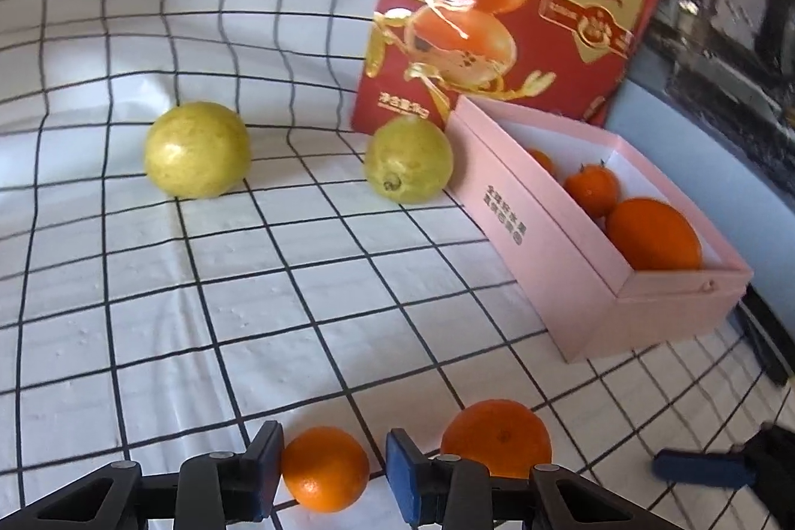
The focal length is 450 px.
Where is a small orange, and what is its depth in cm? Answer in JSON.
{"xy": [326, 469], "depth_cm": 13.5}
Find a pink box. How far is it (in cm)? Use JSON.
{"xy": [599, 306], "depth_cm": 19.5}
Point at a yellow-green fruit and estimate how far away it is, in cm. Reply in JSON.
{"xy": [196, 147], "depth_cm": 22.7}
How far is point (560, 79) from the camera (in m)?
0.29
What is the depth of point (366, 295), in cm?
22.9
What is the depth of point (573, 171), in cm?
35.6
